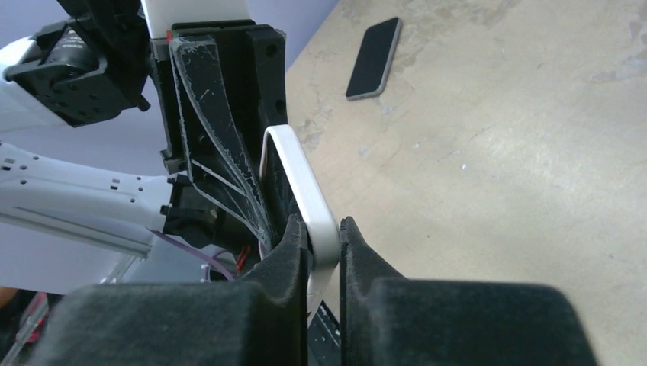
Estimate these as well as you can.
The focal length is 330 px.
**State the distance between the gripper fingertips and the phone near (367, 84).**
about 41.1 cm

